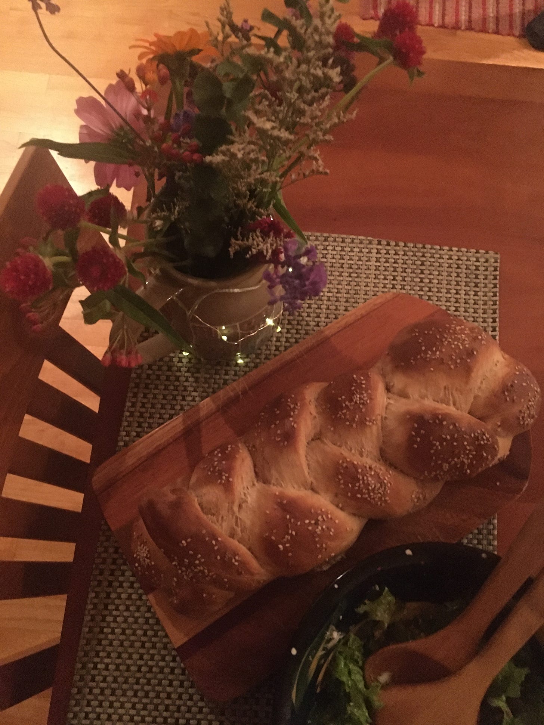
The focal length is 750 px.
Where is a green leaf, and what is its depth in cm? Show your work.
Pixel: (89, 150)
Opposite edges: (21, 144), (136, 156)
Size in pixels = √((136 - 21)² + (156 - 144)²) = 116 px
Real size ≈ 7.5 cm
Depth = focal length × real size / size in pixels = 750 × 7.5 / 116 = 48.5 cm
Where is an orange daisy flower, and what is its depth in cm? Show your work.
Pixel: (178, 45)
Opposite edges: (130, 46), (212, 46)
Size in pixels = 212 - 130 = 82 px
Real size ≈ 5.2 cm
Depth = focal length × real size / size in pixels = 750 × 5.2 / 82 = 47.6 cm
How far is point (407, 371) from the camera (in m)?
0.664
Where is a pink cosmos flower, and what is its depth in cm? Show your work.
Pixel: (105, 130)
Opposite edges: (107, 87), (117, 185)
Size in pixels = √((117 - 107)² + (185 - 87)²) = 99 px
Real size ≈ 6.5 cm
Depth = focal length × real size / size in pixels = 750 × 6.5 / 99 = 49.2 cm
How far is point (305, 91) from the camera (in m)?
0.454
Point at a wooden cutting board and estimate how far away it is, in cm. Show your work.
Pixel: (234, 412)
Opposite edges: (161, 622), (445, 314)
Size in pixels = √((445 - 161)² + (622 - 314)²) = 419 px
Real size ≈ 38.4 cm
Depth = focal length × real size / size in pixels = 750 × 38.4 / 419 = 68.7 cm
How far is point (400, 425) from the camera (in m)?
0.639
